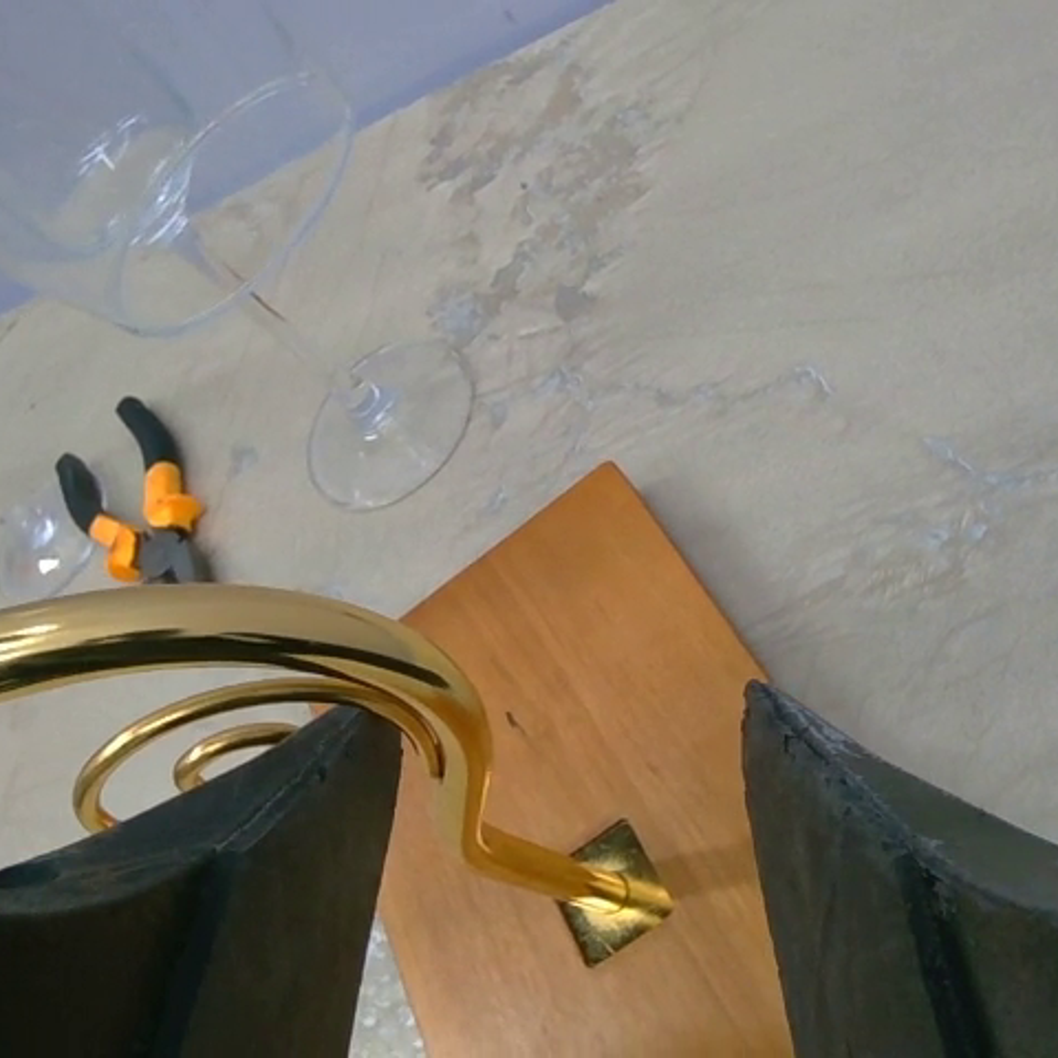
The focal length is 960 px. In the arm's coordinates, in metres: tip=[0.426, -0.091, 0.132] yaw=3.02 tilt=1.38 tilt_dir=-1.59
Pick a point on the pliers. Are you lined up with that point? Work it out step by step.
Pliers: pixel (150, 552)
Where the gripper would land if lowered vertically: (779, 857)
Gap right in the image: about -0.233 m
Gap up in the image: about 0.139 m
Image right, in the arm's axes = (cos(yaw), sin(yaw)) = (cos(3.02), sin(3.02)) = (-0.993, 0.121)
Image up, in the arm's axes = (-sin(yaw), cos(yaw)) = (-0.121, -0.993)
Move = gap right * image right + gap up * image up = -0.233 * (-0.993, 0.121) + 0.139 * (-0.121, -0.993) = (0.215, -0.166) m
New position = tip + move = (0.426, -0.091) + (0.215, -0.166) = (0.641, -0.257) m
Length of the move = sqrt(0.215^2 + (-0.166)^2) = 0.272 m
Lined up (within 0.02 m)? 0.272 >= 0.02, so no
